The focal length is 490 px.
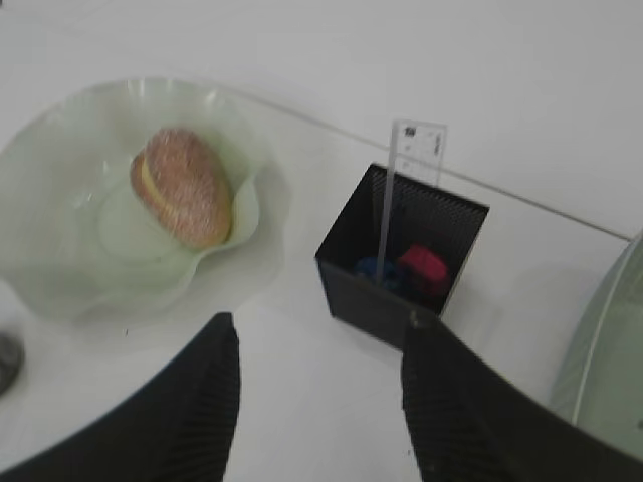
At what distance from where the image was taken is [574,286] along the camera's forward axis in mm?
356

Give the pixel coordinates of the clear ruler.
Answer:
(408, 172)

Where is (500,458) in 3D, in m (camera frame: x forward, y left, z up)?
(0.063, -0.022, -0.030)

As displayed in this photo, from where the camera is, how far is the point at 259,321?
365 millimetres

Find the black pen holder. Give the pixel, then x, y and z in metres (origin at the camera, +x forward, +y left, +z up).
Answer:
(347,272), at (0.261, -0.013, -0.027)

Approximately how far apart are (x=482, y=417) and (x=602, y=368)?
303mm

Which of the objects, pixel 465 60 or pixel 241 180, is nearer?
pixel 241 180

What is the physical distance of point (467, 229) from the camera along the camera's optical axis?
0.29 meters

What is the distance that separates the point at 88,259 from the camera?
40.0 centimetres

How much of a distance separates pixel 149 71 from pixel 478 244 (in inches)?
14.34

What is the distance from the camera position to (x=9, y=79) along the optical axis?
0.52m

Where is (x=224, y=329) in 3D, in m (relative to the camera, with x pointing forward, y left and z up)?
(0.104, 0.021, -0.023)

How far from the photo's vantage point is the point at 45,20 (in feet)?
1.85

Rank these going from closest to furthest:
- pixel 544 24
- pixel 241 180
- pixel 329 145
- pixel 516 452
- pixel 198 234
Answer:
pixel 516 452 < pixel 198 234 < pixel 241 180 < pixel 329 145 < pixel 544 24

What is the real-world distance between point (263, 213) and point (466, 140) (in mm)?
185

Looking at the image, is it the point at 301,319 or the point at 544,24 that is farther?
the point at 544,24

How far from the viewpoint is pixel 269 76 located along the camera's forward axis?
485mm

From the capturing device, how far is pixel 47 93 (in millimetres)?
502

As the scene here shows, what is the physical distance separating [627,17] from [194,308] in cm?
47.7
